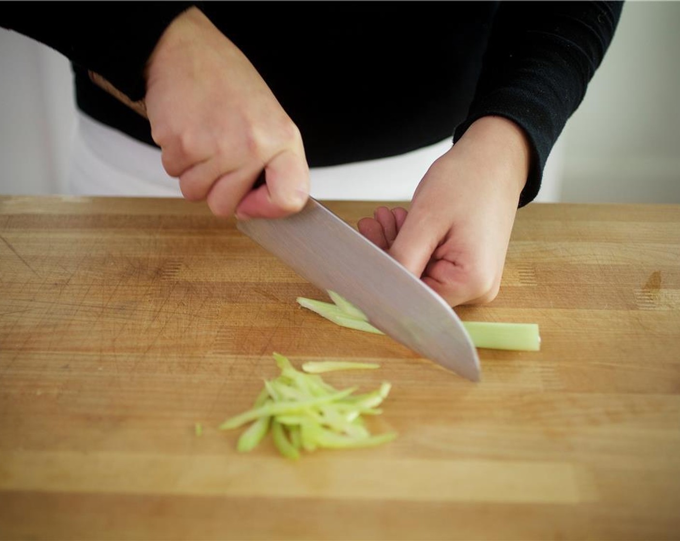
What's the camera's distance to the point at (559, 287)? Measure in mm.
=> Estimated at 660 mm.
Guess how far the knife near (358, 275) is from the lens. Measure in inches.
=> The depth is 23.7 in.
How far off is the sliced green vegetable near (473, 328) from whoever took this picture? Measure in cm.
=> The depth is 60.2 cm.
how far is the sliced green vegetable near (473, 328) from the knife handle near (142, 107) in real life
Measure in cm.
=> Approximately 23.0 cm.
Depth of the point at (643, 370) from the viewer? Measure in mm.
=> Close to 587 mm.
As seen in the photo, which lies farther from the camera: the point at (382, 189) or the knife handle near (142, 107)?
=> the point at (382, 189)
